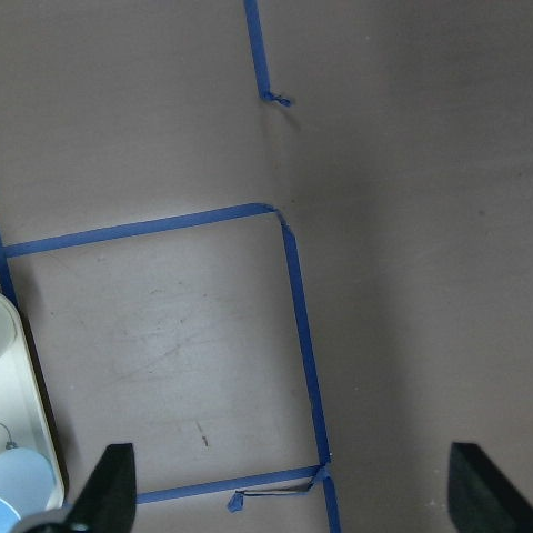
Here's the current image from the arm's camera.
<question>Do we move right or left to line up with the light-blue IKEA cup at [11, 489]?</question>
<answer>The answer is left.</answer>
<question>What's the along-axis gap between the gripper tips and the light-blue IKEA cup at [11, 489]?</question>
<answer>8.4 inches forward.</answer>
